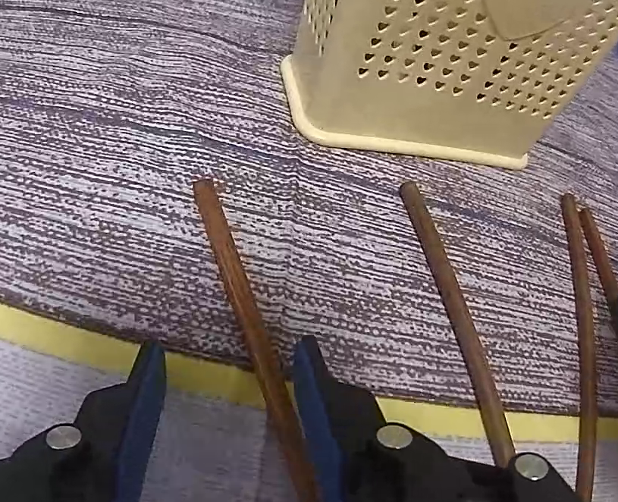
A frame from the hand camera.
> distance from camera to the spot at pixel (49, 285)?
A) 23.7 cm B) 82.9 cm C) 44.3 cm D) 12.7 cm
D
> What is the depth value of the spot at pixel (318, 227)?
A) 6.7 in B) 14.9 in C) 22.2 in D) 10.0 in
A
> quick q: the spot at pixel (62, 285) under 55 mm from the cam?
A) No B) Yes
A
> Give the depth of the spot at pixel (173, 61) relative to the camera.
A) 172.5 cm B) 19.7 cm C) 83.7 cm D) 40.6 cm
B
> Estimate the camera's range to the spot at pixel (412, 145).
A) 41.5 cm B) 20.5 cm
B
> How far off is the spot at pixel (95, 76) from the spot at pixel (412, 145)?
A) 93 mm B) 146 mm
B
